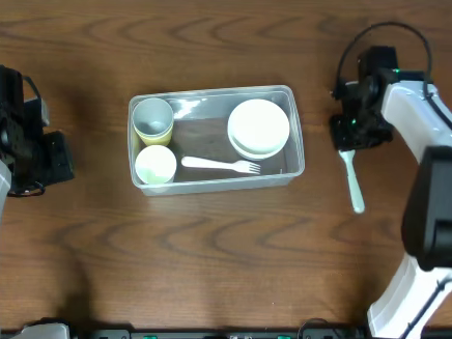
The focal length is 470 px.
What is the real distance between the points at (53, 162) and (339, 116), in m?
0.506
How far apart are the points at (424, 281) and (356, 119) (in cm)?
32.3
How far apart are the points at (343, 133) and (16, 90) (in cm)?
55.6
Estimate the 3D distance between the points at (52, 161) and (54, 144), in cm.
2.3
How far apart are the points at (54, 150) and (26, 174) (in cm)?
6.2
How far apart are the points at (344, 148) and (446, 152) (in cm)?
34.8
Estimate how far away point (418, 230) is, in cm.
51.7
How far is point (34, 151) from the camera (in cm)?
60.8
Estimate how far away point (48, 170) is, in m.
0.654
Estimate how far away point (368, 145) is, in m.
0.844
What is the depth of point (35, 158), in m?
0.609
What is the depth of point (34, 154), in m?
0.606
